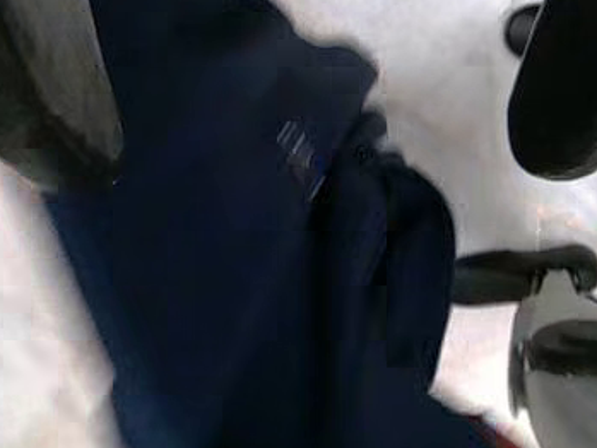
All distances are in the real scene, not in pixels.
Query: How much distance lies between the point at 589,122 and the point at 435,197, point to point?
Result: about 7.1 inches
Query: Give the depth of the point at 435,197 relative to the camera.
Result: about 10.4 inches
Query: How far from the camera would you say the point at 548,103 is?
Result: about 3.6 inches
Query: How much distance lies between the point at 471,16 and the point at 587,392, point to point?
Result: about 19.3 inches
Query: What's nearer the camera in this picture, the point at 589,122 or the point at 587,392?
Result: the point at 589,122
